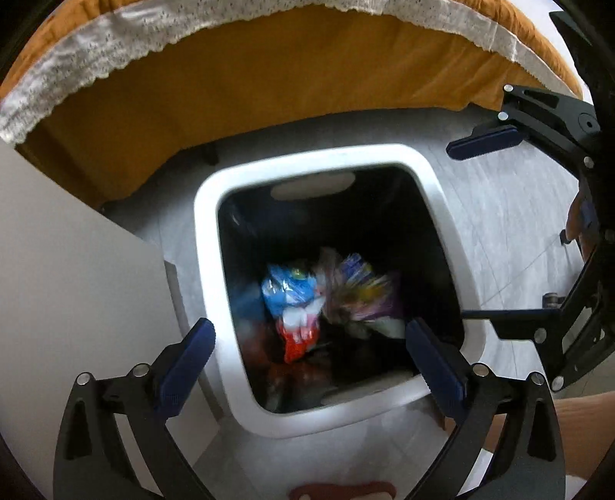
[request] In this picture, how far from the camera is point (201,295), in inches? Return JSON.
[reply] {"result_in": 17.2}
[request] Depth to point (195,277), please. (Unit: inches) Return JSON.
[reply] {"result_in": 17.4}
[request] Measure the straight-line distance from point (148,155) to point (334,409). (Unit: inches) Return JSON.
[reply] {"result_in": 17.9}
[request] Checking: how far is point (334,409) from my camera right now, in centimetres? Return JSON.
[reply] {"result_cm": 13.7}
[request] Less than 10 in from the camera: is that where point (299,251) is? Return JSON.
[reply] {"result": false}
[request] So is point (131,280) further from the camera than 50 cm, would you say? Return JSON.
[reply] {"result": false}
